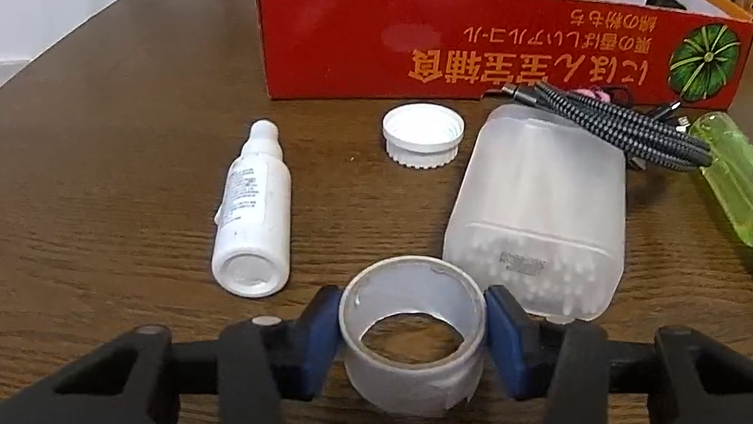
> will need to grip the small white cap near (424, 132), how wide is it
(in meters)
0.039 m
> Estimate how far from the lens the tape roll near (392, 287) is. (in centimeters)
17.2 cm
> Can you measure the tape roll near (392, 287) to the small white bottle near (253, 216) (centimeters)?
5.6 cm
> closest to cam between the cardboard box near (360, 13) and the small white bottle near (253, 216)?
the small white bottle
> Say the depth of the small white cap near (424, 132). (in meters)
0.261 m
